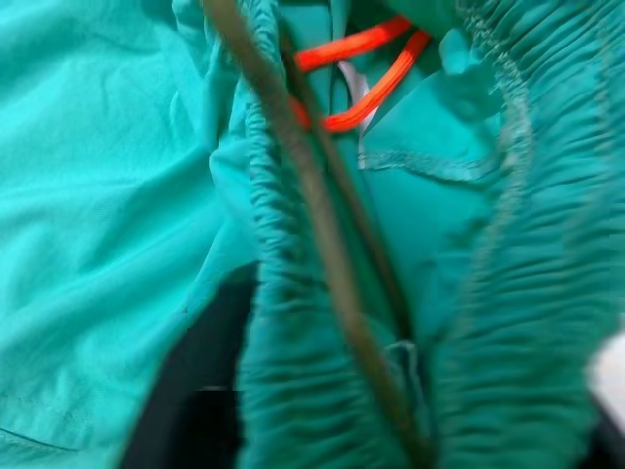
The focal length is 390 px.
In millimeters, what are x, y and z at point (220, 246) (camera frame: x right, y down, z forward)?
(-24, 3, 105)

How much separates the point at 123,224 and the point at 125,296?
0.021 metres

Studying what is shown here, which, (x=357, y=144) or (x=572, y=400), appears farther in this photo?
(x=357, y=144)

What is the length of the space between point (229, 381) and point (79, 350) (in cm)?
7.0

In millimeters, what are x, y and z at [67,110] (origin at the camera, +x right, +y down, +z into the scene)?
(-76, -39, 121)

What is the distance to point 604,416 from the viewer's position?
0.067 meters

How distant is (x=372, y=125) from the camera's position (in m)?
0.104

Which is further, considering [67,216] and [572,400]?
[67,216]

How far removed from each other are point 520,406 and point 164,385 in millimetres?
69

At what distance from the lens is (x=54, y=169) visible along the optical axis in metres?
0.117

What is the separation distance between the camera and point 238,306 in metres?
0.066

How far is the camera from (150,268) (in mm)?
108

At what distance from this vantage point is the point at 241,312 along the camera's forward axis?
66 millimetres

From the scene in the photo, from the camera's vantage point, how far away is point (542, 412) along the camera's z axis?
0.246 ft

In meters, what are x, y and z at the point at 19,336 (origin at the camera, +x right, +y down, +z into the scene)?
(-0.080, 0.028, 0.105)

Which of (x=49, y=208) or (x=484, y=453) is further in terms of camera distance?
(x=49, y=208)

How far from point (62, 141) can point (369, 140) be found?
94mm

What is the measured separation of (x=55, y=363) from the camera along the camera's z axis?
0.350 ft

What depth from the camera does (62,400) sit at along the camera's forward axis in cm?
10.5

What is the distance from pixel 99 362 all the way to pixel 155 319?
0.064ft

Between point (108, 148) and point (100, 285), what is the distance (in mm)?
43
